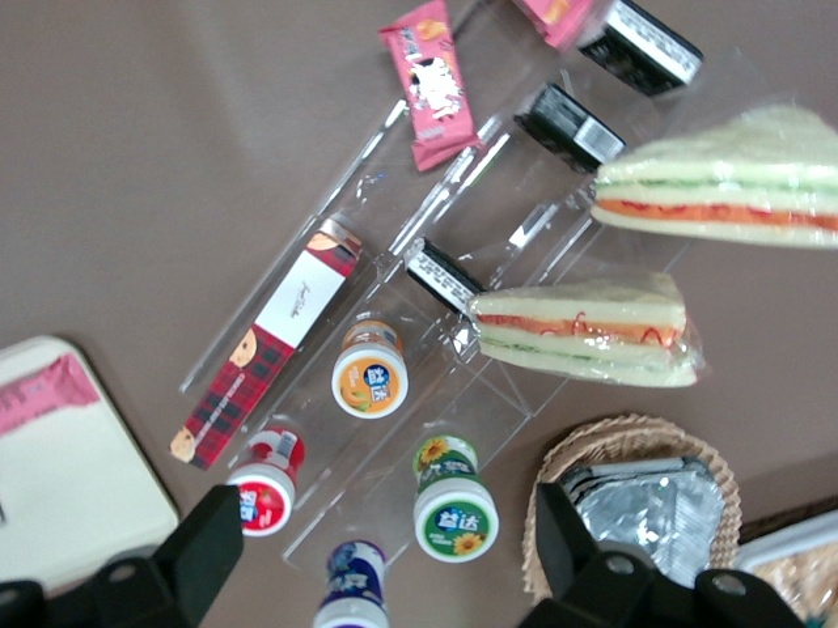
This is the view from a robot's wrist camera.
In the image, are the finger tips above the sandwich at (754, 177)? No.
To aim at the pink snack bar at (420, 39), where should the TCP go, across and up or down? 5 mm right and 240 mm up, then it's aligned.
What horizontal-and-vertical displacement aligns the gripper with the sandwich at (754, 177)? About 197 mm right and 114 mm up.
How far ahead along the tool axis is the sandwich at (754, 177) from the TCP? That'd be 147 mm.
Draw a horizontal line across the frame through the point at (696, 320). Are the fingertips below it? Yes.
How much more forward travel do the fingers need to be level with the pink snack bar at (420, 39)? The pink snack bar at (420, 39): 280 mm.
